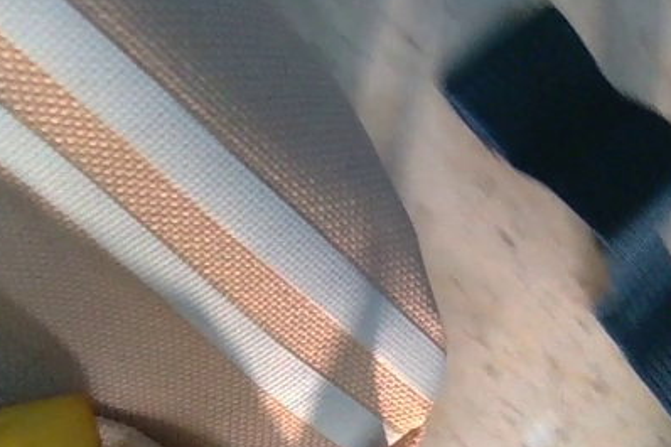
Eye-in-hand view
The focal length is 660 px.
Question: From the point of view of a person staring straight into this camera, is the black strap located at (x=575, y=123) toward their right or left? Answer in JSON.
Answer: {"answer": "left"}

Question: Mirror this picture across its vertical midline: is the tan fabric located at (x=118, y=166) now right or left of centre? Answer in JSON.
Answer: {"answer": "right"}

